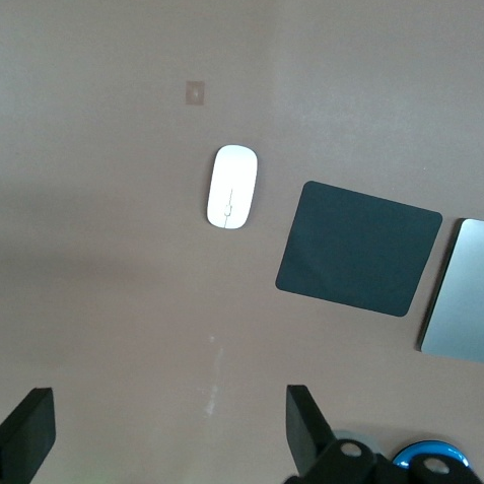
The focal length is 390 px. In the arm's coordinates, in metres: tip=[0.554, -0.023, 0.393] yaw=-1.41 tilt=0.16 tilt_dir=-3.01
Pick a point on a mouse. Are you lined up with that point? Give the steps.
Mouse: at (231, 187)
Where the gripper would land: (190, 220)
Gap right in the image ≈ 0.057 m
Gap up in the image ≈ 0.046 m
Image right, in the arm's axes = (cos(yaw), sin(yaw)) = (cos(-1.41), sin(-1.41)) = (0.160, -0.987)
Image up, in the arm's axes = (-sin(yaw), cos(yaw)) = (0.987, 0.160)
Move = gap right × image right + gap up × image up = 0.057 × (0.160, -0.987) + 0.046 × (0.987, 0.160) = (0.055, -0.049) m
Goal = tip + move = (0.554, -0.023) + (0.055, -0.049) = (0.609, -0.072) m
Distance to move = √(0.055² + (-0.049)²) = 0.074 m
Lined up (within 0.02 m)? 0.074 ≥ 0.02, so no
